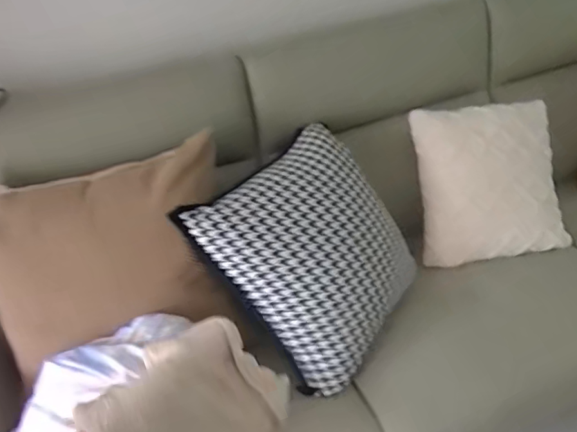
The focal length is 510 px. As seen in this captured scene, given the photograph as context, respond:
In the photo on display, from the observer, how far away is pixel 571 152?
144.1 cm

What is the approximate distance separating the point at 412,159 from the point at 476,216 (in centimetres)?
20.8

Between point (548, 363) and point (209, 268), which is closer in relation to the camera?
point (209, 268)

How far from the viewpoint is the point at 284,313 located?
1011mm

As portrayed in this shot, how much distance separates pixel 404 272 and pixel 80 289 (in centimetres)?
70.2

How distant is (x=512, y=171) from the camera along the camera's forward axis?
3.992ft

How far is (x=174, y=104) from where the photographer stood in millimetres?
1400

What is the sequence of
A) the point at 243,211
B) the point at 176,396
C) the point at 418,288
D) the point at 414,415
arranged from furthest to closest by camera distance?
the point at 418,288 → the point at 414,415 → the point at 243,211 → the point at 176,396

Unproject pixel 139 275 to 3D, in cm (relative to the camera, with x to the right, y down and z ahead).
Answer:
(-30.6, 12.2, 103.0)

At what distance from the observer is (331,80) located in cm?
149.4

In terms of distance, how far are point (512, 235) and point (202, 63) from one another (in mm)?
863

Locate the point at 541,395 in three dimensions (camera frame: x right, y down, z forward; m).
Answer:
(0.561, 0.400, 1.166)

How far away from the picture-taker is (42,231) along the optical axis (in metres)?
0.95

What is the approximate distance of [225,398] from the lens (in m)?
0.49

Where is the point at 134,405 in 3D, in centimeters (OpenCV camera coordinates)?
(-13.3, 16.4, 43.2)

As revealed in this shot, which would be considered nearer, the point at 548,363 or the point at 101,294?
the point at 101,294

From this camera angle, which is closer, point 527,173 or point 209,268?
point 209,268

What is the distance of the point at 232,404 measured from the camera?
492 mm

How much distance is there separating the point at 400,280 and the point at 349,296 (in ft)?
0.55

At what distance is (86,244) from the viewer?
3.195 feet

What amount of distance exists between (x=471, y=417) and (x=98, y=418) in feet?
3.10

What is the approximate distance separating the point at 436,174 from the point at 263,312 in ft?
1.83

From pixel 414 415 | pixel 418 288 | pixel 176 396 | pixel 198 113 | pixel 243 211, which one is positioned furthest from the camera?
pixel 198 113
